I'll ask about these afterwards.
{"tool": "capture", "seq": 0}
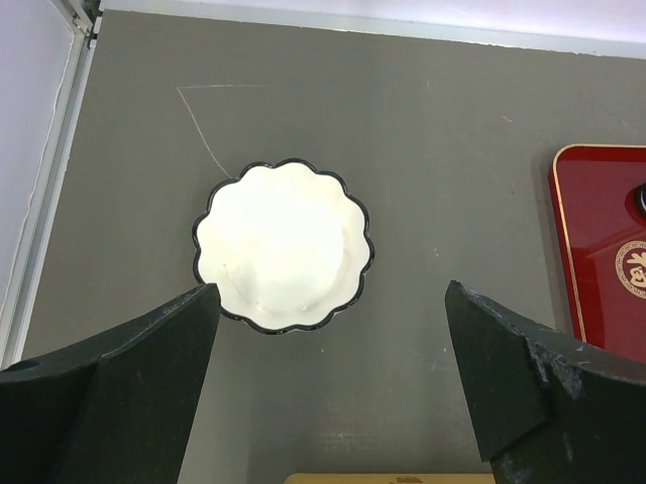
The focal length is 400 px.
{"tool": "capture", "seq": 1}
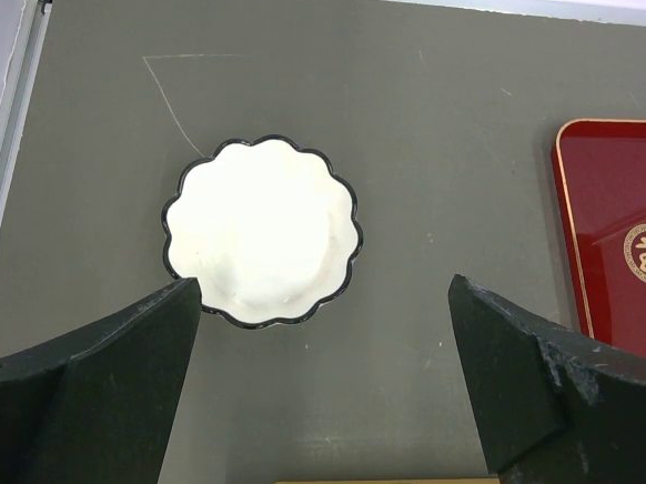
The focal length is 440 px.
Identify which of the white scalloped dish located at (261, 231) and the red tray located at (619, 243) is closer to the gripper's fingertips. white scalloped dish
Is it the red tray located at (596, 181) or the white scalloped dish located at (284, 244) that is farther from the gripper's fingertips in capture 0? red tray
